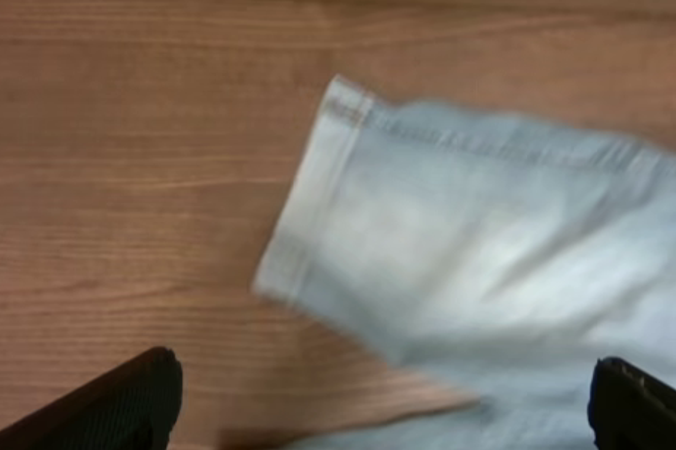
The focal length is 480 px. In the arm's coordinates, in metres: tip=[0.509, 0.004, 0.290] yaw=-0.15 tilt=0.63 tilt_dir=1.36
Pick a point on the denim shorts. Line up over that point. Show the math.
Denim shorts: at (514, 246)
Going straight down, the gripper lands at: (369, 311)
Gap right in the picture ≈ 0.119 m
Gap up in the picture ≈ 0.054 m
Picture right, in the arm's axes = (cos(yaw), sin(yaw)) = (cos(-0.15), sin(-0.15)) = (0.989, -0.149)
Picture up, in the arm's axes = (-sin(yaw), cos(yaw)) = (0.149, 0.989)
Move = gap right × picture right + gap up × picture up = 0.119 × (0.989, -0.149) + 0.054 × (0.149, 0.989) = (0.126, 0.036) m
Goal = tip + move = (0.509, 0.004) + (0.126, 0.036) = (0.635, 0.040) m
Distance to move = √(0.126² + 0.036²) = 0.131 m
Lined up to begin with (within 0.02 m)? 0.131 ≥ 0.02, so no
